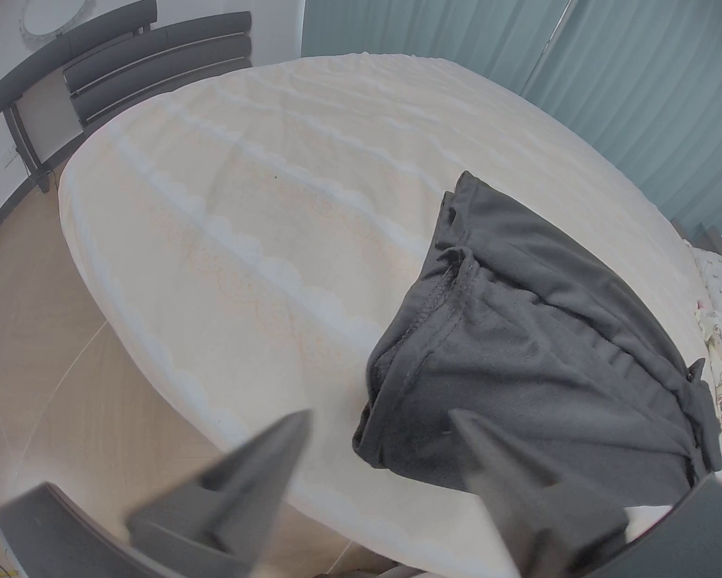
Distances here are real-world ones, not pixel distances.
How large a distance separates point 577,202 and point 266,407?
0.450 metres

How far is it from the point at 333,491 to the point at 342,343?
67 mm

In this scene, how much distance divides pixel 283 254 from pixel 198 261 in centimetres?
5.1

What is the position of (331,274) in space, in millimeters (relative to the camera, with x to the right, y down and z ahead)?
(-17, -8, 134)

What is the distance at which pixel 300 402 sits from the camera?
3.89 inches

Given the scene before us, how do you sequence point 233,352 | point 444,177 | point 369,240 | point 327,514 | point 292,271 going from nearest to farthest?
point 327,514, point 233,352, point 292,271, point 369,240, point 444,177

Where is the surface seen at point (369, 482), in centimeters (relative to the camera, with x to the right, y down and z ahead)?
(0.2, 8.2, 8.4)

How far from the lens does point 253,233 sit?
140 mm

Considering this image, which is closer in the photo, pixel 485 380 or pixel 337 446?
pixel 337 446

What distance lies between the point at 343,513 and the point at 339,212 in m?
0.167

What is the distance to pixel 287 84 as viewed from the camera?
1.000 feet

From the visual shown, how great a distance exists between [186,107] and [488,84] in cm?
106.0

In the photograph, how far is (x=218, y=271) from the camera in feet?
0.405

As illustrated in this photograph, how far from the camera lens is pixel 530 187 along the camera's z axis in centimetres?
24.9

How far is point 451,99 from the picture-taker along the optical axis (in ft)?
1.189

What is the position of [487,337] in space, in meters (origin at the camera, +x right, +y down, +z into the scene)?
(0.074, 0.028, 0.128)

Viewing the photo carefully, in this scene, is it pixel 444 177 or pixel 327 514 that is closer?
pixel 327 514

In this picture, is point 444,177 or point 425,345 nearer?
point 425,345

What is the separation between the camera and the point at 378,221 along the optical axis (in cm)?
16.4

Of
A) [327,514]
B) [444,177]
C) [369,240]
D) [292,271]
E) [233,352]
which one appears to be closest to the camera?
[327,514]

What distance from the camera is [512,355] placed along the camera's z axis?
12.2 centimetres

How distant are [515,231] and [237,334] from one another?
0.699 feet

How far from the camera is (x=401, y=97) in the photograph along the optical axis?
33.1 centimetres
